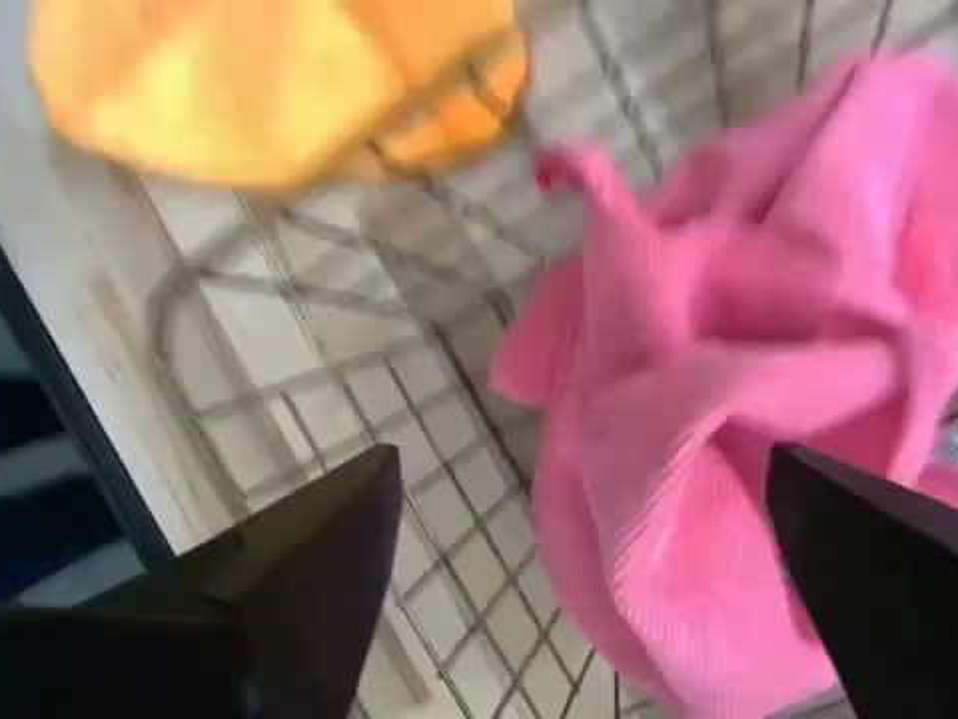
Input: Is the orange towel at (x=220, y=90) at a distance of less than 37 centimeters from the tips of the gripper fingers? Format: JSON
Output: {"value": true}
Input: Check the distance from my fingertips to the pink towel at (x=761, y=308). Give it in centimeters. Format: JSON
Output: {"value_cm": 10.3}
